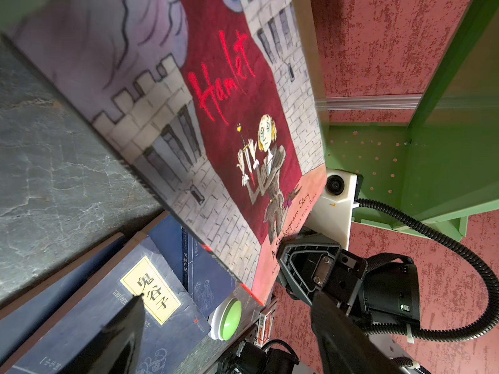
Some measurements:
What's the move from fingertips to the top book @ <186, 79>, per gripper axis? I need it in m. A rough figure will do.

left: 0.02; up: 0.09; forward: 0.03

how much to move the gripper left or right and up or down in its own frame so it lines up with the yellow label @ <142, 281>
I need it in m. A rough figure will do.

left: 0.09; down: 0.09

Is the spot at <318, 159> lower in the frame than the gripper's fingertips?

no

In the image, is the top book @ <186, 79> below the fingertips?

no

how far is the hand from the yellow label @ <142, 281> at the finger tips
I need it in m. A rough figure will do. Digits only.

0.16

